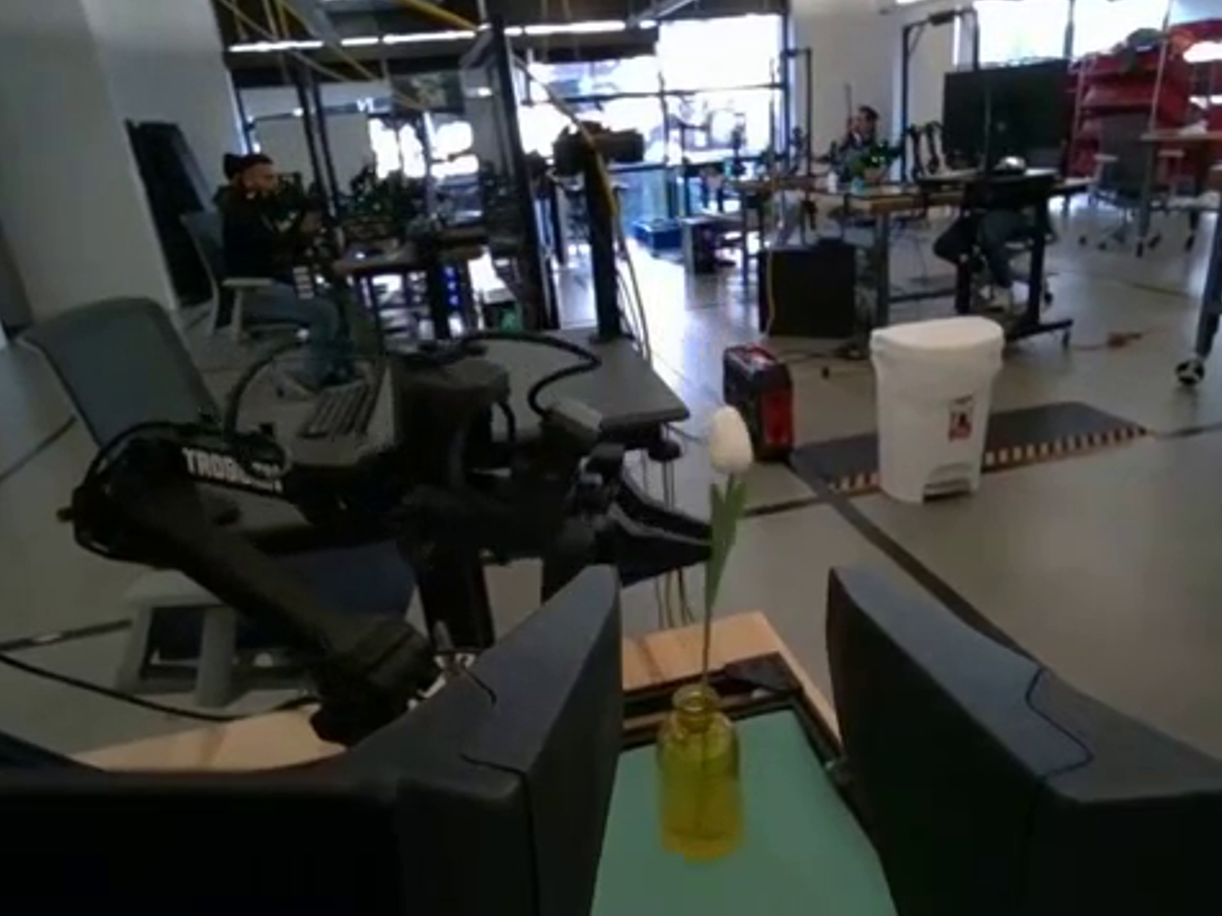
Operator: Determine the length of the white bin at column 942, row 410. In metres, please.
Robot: 0.65 m.
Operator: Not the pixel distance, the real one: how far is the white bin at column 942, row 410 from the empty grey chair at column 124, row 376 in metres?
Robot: 2.45 m.
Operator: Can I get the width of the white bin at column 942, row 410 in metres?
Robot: 0.41 m.
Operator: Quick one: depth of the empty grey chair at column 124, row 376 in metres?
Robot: 1.51 m.
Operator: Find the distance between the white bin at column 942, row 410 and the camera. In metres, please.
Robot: 2.93 m.
